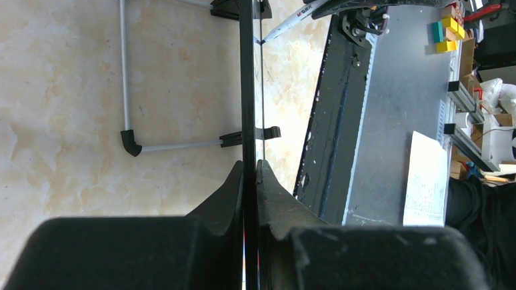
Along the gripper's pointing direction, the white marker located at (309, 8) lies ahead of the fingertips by 17 centimeters.
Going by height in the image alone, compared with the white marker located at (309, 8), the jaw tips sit lower.
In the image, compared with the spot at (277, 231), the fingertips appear higher.
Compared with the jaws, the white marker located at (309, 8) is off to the right.
